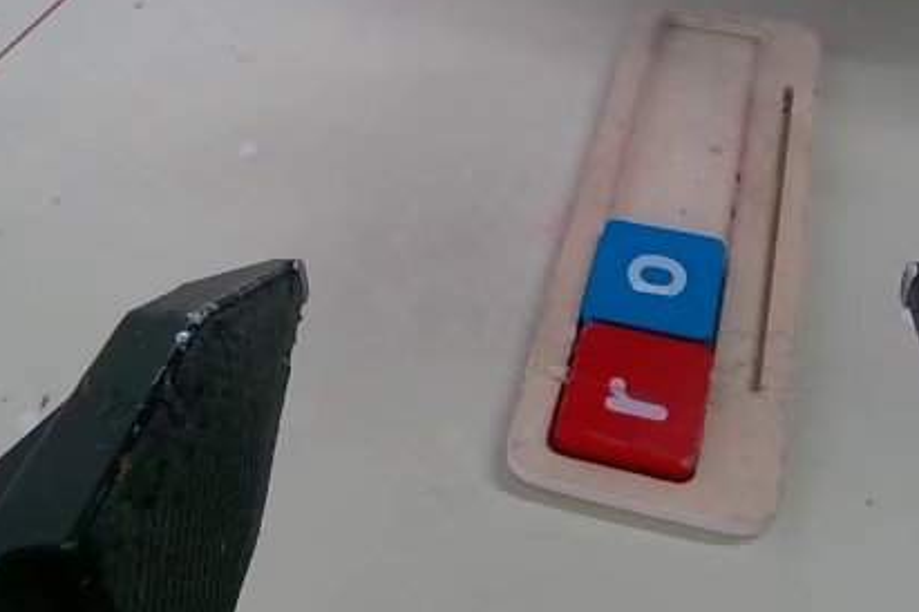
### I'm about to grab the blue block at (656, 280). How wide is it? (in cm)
3.0 centimeters

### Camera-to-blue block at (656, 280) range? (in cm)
20.6 centimeters

